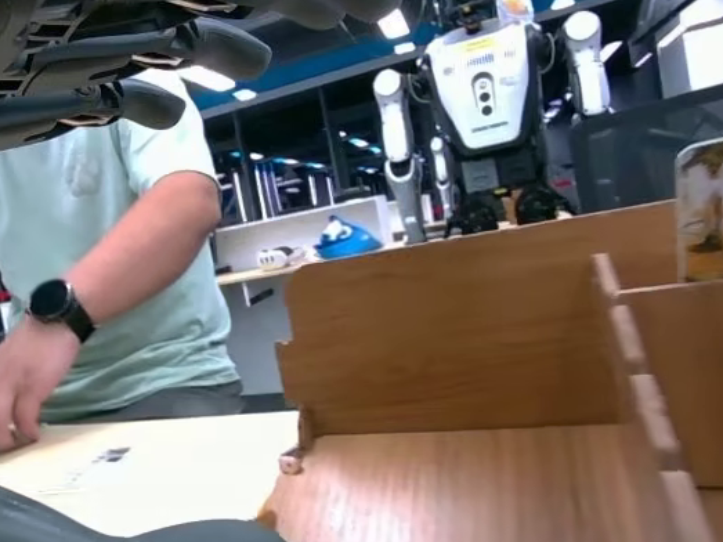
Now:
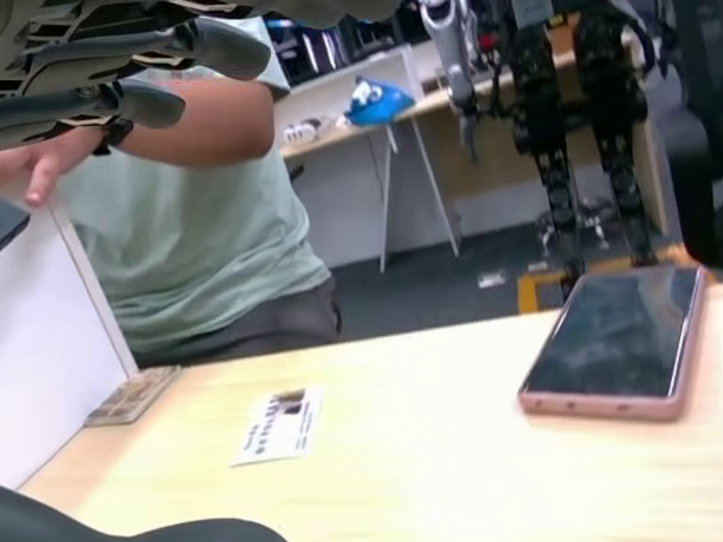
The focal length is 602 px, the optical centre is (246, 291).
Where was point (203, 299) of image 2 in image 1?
[108, 379]
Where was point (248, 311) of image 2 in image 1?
[147, 395]
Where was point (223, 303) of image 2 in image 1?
[126, 385]
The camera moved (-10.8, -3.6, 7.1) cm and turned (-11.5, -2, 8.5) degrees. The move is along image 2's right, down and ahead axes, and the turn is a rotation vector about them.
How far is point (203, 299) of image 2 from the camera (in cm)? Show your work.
Same point in image 1: (108, 379)
Lens distortion: small
Without the rotation = (108, 379) rotated by (11.5, 2, -8.5) degrees = (137, 275)
Shift in x = 137 - 203 = -66 px
Pixels from centre = 137 - 246 = -109 px
Depth = (focal length × move right - pixels from centre × move ahead) / shift = (602 × (-10.8) - (-109) × 7.1) / (-66) = (-6501.6 - (-773.9)) / (-66) = -5727.7 / (-66) = 86.8 cm
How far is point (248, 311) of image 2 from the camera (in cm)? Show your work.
Same point in image 1: (147, 395)
Lens distortion: small
Without the rotation = (147, 395) rotated by (11.5, 2, -8.5) degrees = (177, 285)
Shift in x = 177 - 248 = -71 px
Pixels from centre = 177 - 246 = -69 px
Depth = (focal length × move right - pixels from centre × move ahead) / shift = (602 × (-10.8) - (-69) × 7.1) / (-71) = (-6501.6 - (-489.9)) / (-71) = -6011.7 / (-71) = 84.7 cm
